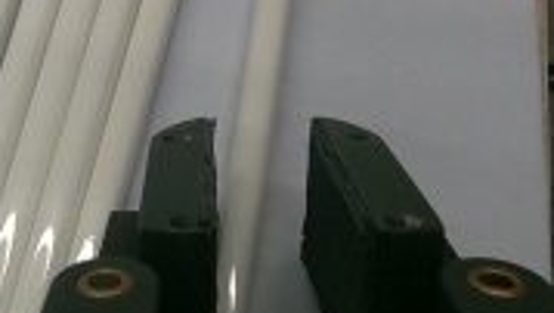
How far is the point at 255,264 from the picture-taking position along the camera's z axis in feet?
0.371

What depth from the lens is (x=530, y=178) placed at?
12.4 cm

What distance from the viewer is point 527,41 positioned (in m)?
0.138

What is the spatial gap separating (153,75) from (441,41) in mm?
57

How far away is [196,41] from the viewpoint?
13.2 centimetres

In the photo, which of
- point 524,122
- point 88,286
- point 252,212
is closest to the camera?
point 88,286

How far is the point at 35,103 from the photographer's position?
11.8cm

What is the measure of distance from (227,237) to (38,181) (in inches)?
1.32

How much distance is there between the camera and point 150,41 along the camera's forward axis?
5.01 inches

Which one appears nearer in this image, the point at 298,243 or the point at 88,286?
the point at 88,286

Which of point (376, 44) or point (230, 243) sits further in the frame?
point (376, 44)

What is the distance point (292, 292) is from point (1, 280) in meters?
0.047

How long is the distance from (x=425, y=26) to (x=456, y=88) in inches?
0.59

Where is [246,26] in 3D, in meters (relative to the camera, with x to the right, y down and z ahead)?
(-0.007, -0.026, 0.135)

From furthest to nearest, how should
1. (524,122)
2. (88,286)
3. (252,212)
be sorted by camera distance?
(524,122) > (252,212) > (88,286)

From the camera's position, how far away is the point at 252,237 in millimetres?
112

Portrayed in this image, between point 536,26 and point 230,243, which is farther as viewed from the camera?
point 536,26

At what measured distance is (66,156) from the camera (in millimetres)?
113

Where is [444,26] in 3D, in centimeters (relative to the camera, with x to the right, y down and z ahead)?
(3.3, -2.6, 13.8)

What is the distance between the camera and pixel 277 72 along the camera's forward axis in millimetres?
130

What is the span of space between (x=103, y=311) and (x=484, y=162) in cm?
8.2

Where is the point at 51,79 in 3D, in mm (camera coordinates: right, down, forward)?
(-42, -14, 120)
